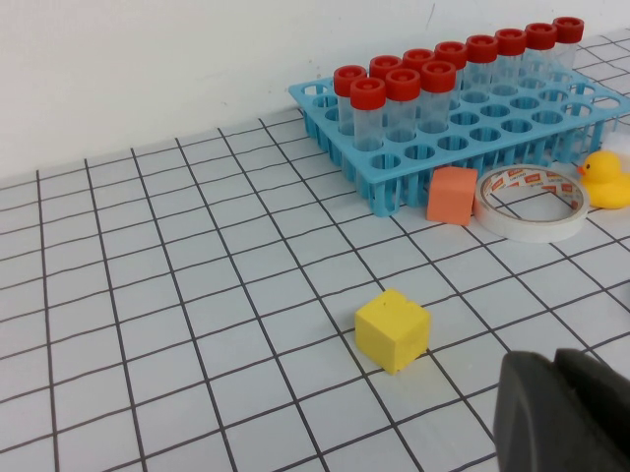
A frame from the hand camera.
1. left or right: which way does the yellow duck go to reach the orange block near (451, 191)? Format: JSON
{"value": "left"}
2. Which way across the photo must the tape roll be dragged so that it reaches the yellow duck? Answer right or left. Format: JSON
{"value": "right"}
3. Along the horizontal axis of the image, is the yellow duck left or right of the yellow cube near (392, 324)? Format: JSON
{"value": "right"}
4. Is the width of the orange block near (451, 191) larger than 0.88 inches? Format: JSON
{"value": true}
5. is the orange block near (451, 191) down or up from the yellow cube near (392, 324) in the photo? one word answer
Format: JSON
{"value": "up"}
6. Is the yellow cube near (392, 324) too wide to fit between gripper fingers that open to 1.1 inches? Format: JSON
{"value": true}
7. In the picture, does the path from the red cap near (451, 51) to the tape roll go down or up? Format: JSON
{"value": "down"}
8. Would a person carrying the yellow duck over to the red cap near (451, 51) have to move it toward the right or the left side of the photo? Format: JSON
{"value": "left"}
